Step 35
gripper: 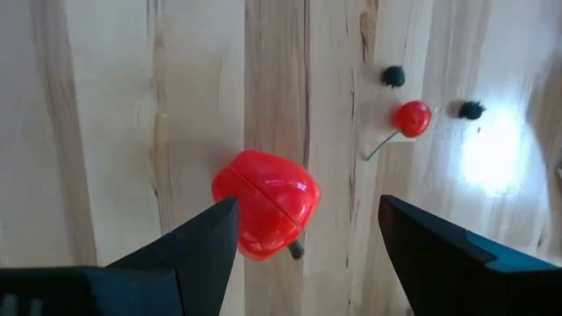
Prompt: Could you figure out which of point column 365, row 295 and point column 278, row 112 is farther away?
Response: point column 365, row 295

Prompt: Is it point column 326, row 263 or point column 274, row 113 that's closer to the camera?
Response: point column 274, row 113

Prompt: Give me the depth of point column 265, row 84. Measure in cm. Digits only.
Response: 17.5

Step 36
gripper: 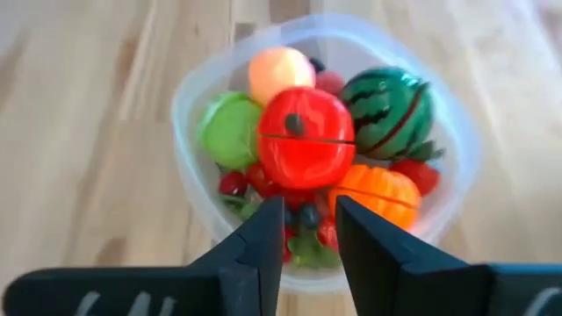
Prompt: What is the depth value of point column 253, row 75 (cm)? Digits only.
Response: 18.0

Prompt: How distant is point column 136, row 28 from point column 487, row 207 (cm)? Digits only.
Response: 33.2

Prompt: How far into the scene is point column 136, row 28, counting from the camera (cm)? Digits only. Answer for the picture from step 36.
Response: 26.6

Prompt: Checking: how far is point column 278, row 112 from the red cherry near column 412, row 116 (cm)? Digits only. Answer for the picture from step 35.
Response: 9.1

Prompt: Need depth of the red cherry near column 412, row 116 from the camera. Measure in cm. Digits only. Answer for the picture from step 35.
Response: 19.2

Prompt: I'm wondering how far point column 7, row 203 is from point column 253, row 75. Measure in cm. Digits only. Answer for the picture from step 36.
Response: 19.0

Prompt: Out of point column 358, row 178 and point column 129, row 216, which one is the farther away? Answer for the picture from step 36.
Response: point column 129, row 216

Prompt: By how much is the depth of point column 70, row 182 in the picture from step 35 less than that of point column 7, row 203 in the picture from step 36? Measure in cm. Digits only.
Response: 3.8

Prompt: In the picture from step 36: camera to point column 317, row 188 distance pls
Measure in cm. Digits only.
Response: 15.1

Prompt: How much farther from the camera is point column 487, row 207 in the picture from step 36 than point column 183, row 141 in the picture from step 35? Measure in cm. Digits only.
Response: 3.4

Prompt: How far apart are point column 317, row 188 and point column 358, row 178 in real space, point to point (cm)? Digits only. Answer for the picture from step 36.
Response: 2.3

